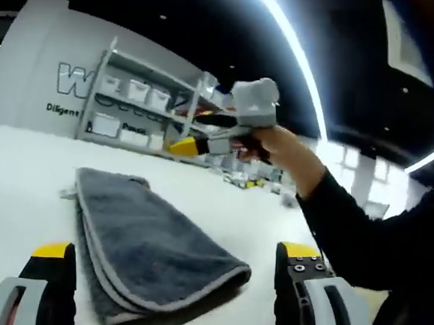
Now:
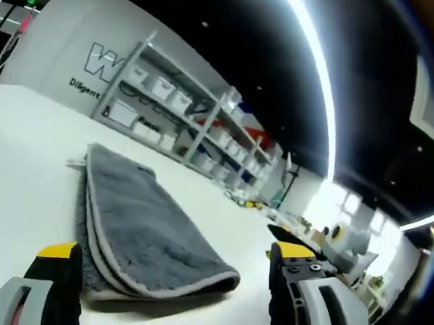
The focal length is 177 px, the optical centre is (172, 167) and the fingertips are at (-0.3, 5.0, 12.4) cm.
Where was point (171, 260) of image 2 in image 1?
[176, 270]
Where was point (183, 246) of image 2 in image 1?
[186, 253]
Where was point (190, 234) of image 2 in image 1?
[193, 237]
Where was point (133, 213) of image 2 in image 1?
[131, 231]
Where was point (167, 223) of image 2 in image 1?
[167, 232]
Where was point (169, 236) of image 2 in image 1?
[170, 246]
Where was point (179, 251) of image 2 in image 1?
[183, 259]
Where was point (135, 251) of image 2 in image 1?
[139, 270]
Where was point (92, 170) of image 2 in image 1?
[84, 196]
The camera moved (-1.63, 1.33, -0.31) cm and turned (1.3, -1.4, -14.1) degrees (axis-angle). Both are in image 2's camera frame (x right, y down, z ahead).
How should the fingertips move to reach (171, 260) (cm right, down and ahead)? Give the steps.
Same point in image 1: (176, 270)
Lens distortion: too large to triangulate
Depth: about 15.5 cm
Right of the camera: about -0.1 cm
Down from the camera: about 9.0 cm
From the fingertips = (right, down, depth) - fingertips = (-0.1, 9.0, 15.5) - (-0.3, 5.0, 12.4) = (0.2, 4.0, 3.1) cm
Would closing now pinch that exact spot? no
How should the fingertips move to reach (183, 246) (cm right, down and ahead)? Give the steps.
Same point in image 1: (186, 253)
Lens distortion: too large to triangulate
Depth: about 18.6 cm
Right of the camera: about 1.2 cm
Down from the camera: about 9.0 cm
From the fingertips = (right, down, depth) - fingertips = (1.2, 9.0, 18.6) - (-0.3, 5.0, 12.4) = (1.5, 4.0, 6.2) cm
Would closing now pinch that exact spot? no
